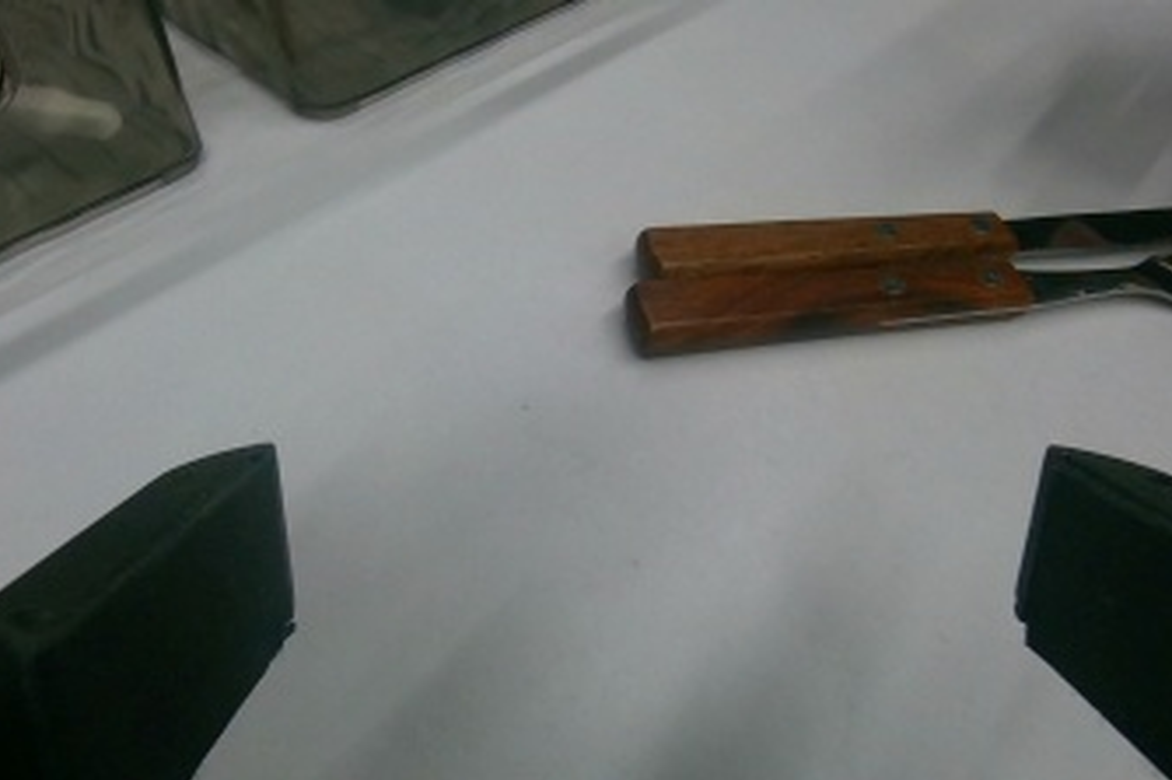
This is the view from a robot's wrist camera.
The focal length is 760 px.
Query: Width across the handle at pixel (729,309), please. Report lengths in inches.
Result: Around 0.6in
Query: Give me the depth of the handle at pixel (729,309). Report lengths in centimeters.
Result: Around 16.9cm
